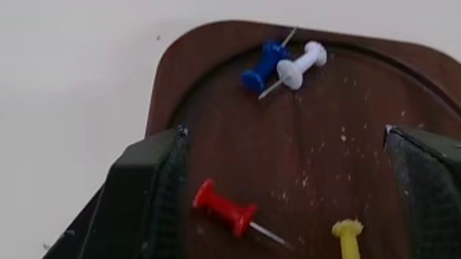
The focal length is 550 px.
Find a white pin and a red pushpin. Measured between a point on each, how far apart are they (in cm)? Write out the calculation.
White pin: at (290, 69), depth ≈ 14.7 cm
Red pushpin: at (237, 215), depth ≈ 12.4 cm
Gap in the image plane ≈ 3.7 cm
Depth gap = 14.7 − 12.4 = 2.3 cm
Total distance = √(gap in the image plane² + depth gap²) = √(3.7² + 2.3²) = 4.4 cm
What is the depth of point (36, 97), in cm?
14.3
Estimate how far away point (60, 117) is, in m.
0.141
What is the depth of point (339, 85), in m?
0.151
